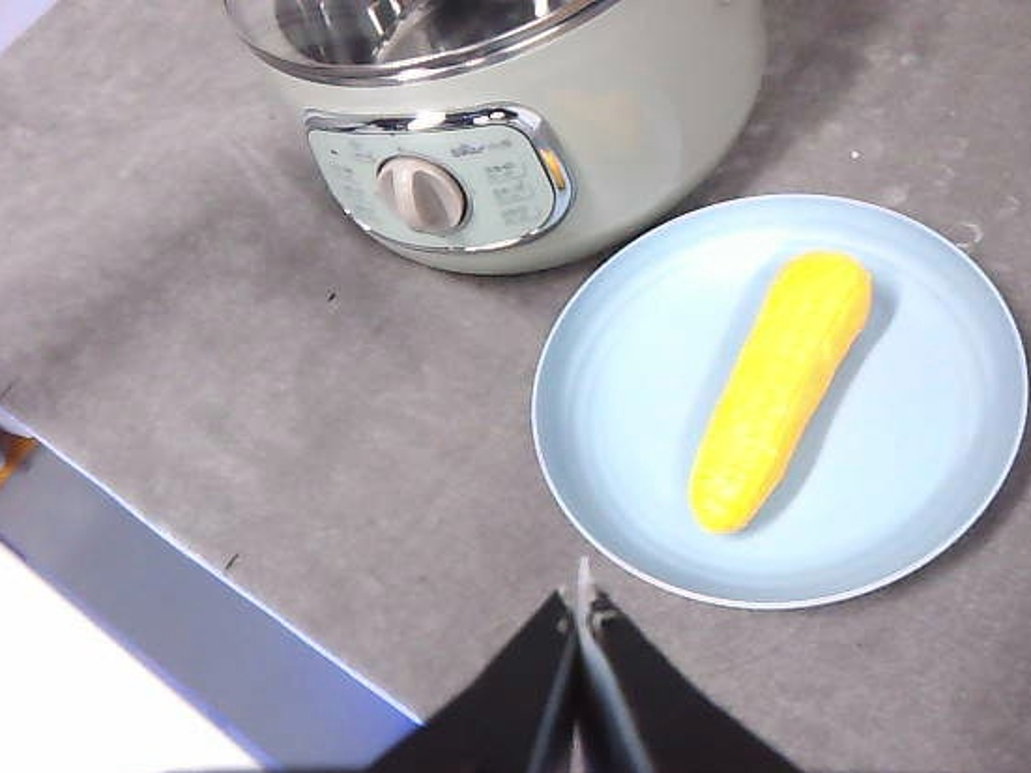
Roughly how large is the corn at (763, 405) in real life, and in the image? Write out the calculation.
True size ≈ 12.8 cm
Edges: (701, 523), (843, 256)
Size in pixels = sqrt((843 - 701)^2 + (523 - 256)^2) = 302 px
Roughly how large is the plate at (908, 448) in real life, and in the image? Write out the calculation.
True size ≈ 19.7 cm
Edges: (532, 401), (1026, 401)
Size in pixels = 1026 - 532 = 494 px
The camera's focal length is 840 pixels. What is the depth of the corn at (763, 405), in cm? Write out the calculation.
Distance from the camera = focal length * true size / size in pixels = 840 * 12.8 / 302 = 35.6 cm
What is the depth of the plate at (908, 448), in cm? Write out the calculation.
Distance from the camera = focal length * true size / size in pixels = 840 * 19.7 / 494 = 33.5 cm
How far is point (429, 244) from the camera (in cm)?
40.9
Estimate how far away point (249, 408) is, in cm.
44.7
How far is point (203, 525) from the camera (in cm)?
41.7
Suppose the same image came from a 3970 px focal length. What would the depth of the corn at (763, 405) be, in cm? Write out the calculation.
Distance from the camera = focal length * true size / size in pixels = 3970 * 12.8 / 302 = 168.3 cm
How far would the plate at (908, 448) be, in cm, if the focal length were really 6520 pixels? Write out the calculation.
Distance from the camera = focal length * true size / size in pixels = 6520 * 19.7 / 494 = 260.0 cm
